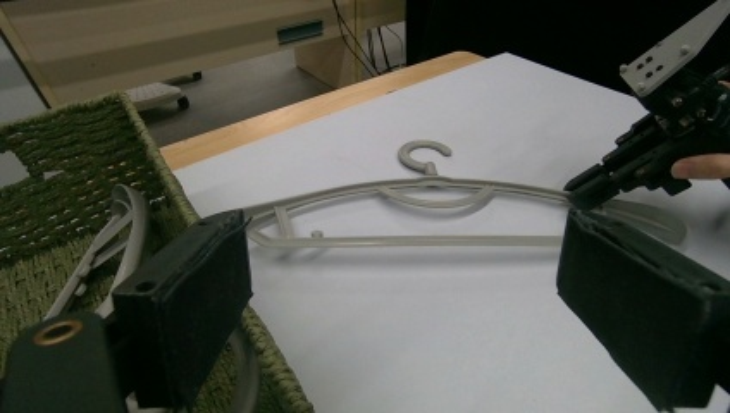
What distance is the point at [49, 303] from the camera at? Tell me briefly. Along the camera's viewing axis, the point at [49, 303] is 28.1 cm out.
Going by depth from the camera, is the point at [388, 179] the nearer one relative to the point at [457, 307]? No
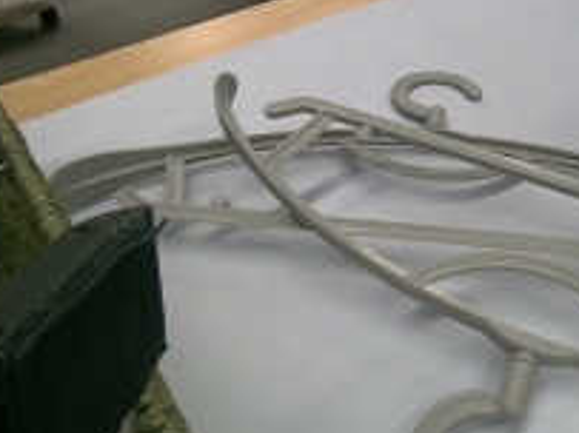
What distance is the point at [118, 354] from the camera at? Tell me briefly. Along the camera's viewing axis, the point at [118, 354] is 8.7 cm out.
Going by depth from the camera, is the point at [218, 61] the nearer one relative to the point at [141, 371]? No
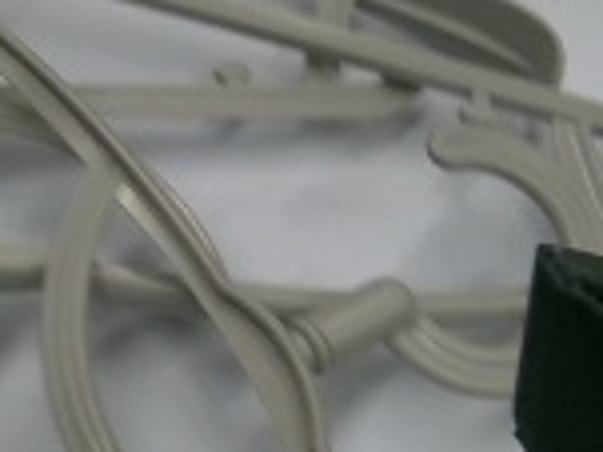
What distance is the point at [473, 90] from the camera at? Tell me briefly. Along the camera's viewing axis, the point at [473, 90] is 25.5 cm out.
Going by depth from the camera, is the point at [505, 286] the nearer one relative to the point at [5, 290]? No
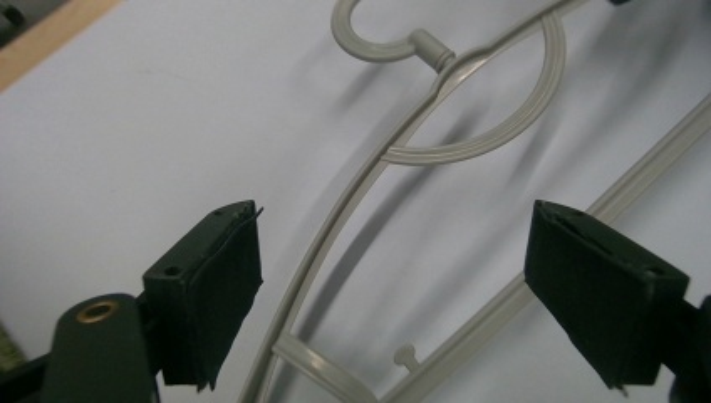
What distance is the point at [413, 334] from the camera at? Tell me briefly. Along the camera's viewing axis, the point at [413, 334] is 18.0 cm out.
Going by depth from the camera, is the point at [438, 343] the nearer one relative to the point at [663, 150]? Yes
